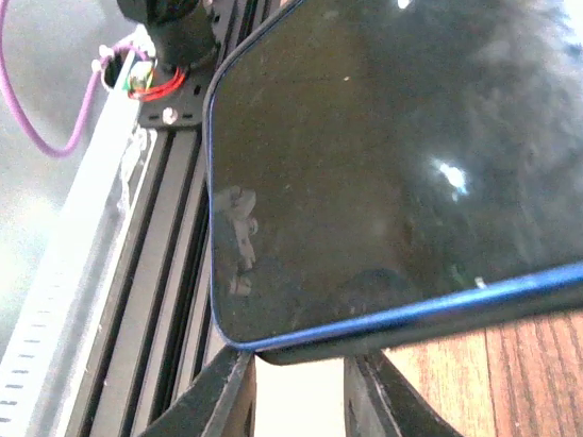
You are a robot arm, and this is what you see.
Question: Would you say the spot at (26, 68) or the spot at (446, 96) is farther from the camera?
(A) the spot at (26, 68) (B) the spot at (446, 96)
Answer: (A)

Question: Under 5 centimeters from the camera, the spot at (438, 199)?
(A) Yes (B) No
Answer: (B)

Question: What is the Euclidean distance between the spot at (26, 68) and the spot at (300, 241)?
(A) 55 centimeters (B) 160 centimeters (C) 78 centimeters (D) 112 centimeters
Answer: (A)

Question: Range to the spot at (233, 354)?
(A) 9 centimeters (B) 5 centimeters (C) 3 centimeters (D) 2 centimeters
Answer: (A)

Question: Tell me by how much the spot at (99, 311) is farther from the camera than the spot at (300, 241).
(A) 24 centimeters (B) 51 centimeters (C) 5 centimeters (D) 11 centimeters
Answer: (A)

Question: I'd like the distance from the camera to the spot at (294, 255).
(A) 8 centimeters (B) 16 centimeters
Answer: (A)

